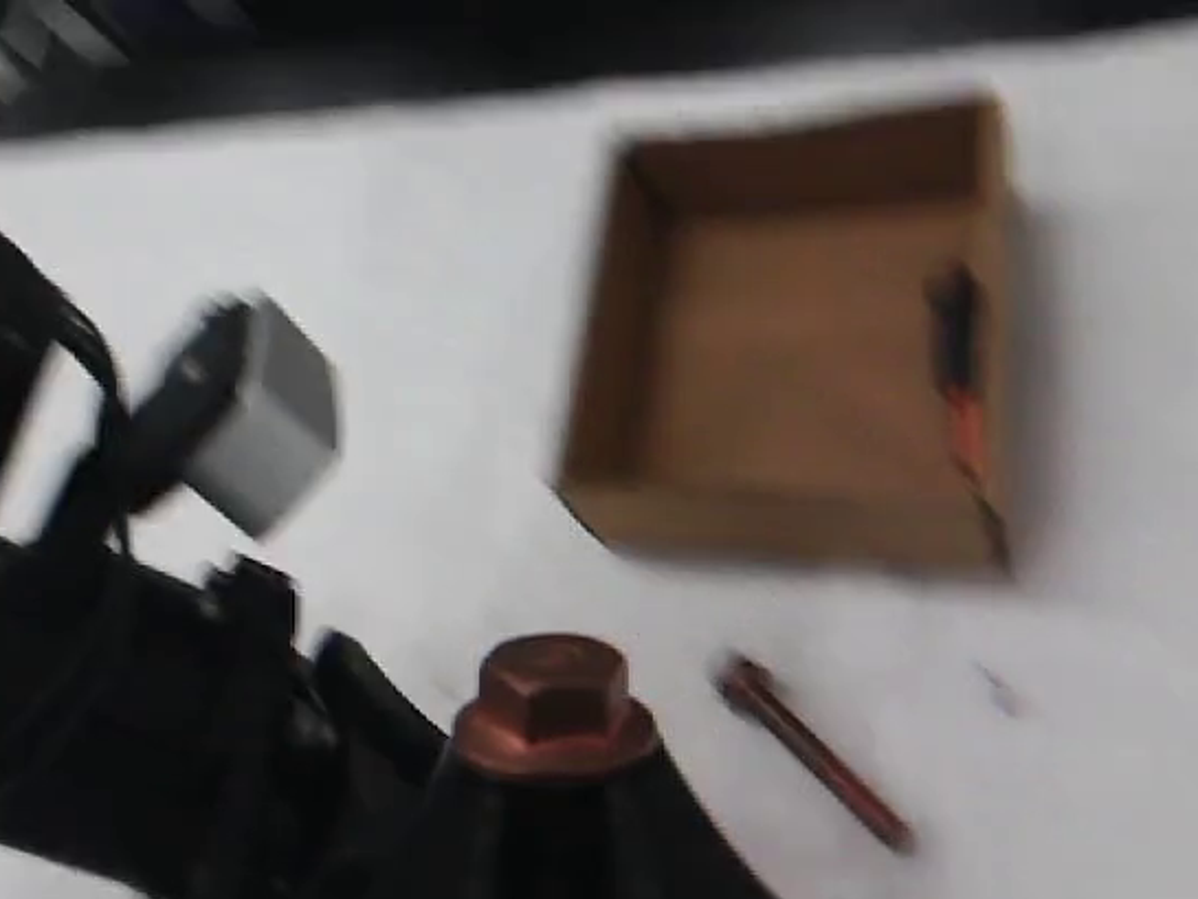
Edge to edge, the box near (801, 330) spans 155 millimeters.
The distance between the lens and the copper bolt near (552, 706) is 100 millimeters.
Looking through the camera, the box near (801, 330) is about 444 millimeters away.
